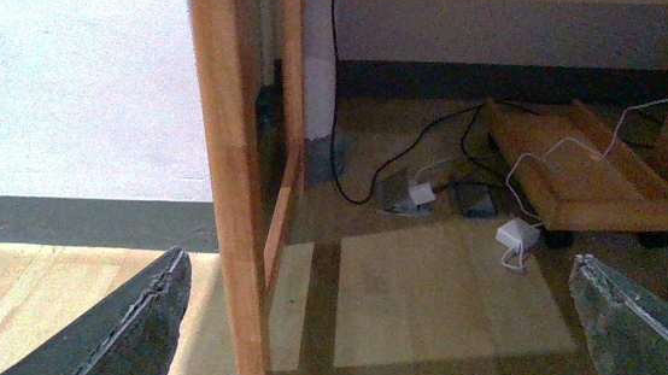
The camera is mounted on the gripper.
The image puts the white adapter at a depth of 884 mm.
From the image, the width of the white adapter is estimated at 63 mm.
